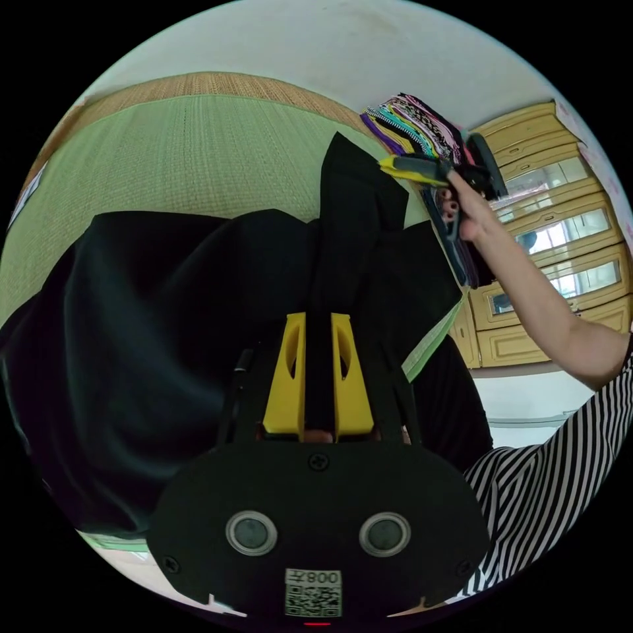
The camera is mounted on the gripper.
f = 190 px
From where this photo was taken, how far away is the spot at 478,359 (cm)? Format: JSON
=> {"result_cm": 139.3}
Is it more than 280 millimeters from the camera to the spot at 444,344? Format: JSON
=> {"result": true}
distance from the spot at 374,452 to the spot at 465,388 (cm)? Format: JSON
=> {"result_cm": 52.2}
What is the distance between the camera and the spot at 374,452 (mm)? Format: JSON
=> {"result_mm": 49}
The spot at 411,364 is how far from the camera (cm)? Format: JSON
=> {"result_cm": 32.1}
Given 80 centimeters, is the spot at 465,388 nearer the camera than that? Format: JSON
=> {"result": true}
